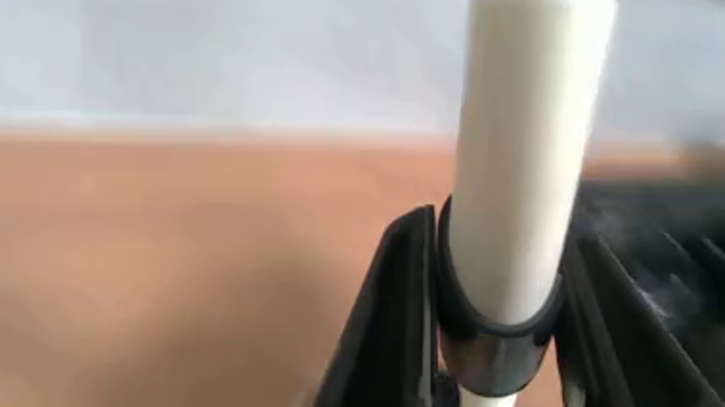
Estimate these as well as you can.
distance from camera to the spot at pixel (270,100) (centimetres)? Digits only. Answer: 74.9
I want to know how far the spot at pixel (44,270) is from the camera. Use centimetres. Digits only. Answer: 57.0
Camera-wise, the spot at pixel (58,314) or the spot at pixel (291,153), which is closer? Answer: spot at pixel (58,314)
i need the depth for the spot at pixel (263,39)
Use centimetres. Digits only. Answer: 68.5
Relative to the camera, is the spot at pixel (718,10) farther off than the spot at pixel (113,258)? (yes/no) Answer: yes
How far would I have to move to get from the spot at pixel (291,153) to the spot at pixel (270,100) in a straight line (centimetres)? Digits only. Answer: 7.0
